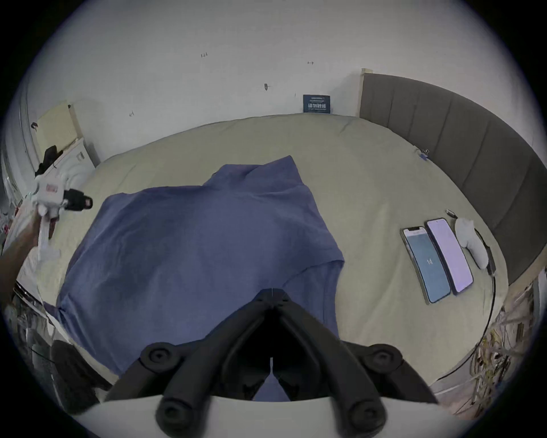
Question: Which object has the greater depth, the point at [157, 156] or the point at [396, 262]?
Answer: the point at [157, 156]

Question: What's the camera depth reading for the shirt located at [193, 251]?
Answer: approx. 8.5 inches

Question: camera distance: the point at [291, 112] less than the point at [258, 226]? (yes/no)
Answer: no

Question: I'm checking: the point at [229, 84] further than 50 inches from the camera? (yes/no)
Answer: no

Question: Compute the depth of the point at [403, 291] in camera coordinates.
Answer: approx. 6.5 inches

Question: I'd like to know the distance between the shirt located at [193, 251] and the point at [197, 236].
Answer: approx. 1.0 inches

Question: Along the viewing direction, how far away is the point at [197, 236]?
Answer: approx. 9.0 inches

